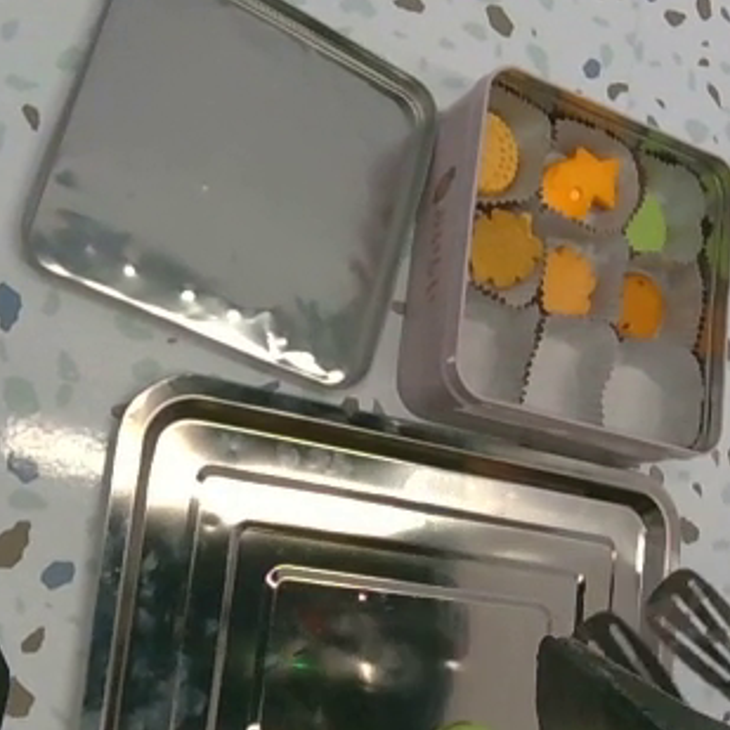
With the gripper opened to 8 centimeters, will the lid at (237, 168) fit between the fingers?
no
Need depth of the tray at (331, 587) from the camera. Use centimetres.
In this image, the depth of the tray at (331, 587) is roughly 47.4 centimeters.
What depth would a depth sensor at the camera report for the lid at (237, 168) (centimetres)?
The estimated depth of the lid at (237, 168) from the camera is 46.7 centimeters.
